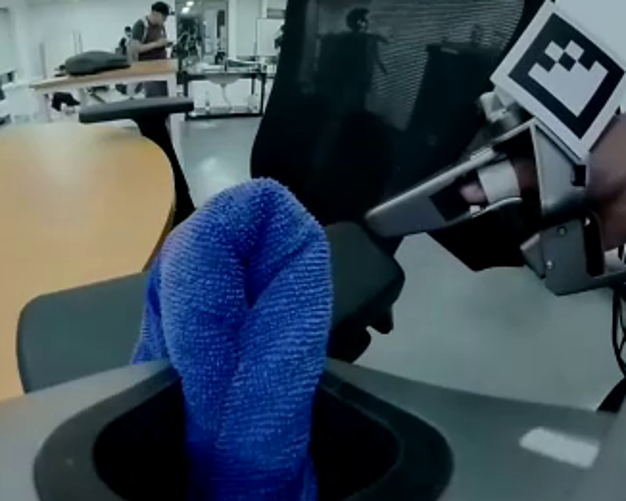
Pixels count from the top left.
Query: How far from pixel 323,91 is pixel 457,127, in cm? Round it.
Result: 26 cm.
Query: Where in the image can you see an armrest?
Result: 72,327
